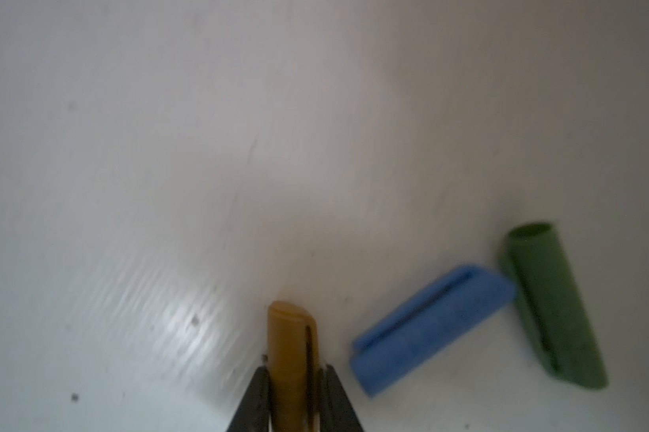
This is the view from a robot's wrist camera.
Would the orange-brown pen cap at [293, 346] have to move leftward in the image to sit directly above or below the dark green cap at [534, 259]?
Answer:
no
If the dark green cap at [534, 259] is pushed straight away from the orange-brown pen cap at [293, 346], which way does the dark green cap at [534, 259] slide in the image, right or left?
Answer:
right
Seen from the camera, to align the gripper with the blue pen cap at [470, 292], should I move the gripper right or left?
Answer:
right
